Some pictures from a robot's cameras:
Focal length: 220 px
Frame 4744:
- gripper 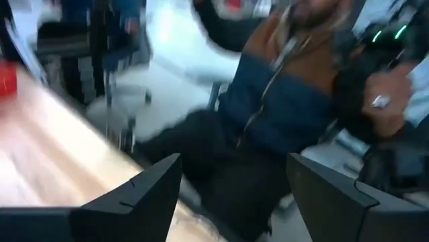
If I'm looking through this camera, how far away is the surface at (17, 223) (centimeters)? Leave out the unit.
4
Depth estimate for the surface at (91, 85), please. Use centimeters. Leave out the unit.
78
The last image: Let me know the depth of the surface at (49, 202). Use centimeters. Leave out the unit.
31
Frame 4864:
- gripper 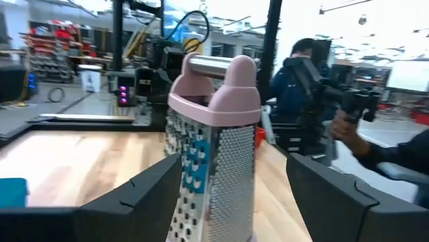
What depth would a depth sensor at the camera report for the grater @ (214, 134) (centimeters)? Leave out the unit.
22
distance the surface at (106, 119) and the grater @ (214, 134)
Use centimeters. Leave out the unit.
65
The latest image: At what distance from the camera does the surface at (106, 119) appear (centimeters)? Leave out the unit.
75
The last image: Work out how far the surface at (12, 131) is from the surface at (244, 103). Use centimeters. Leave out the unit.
68
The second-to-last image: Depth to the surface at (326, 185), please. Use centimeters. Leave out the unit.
8
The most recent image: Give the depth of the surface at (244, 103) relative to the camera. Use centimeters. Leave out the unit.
22
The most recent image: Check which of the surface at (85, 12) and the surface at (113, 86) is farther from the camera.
surface at (85, 12)
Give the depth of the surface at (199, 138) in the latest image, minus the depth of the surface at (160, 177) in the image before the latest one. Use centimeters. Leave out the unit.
16
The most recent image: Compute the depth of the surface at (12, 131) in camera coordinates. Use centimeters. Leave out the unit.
58
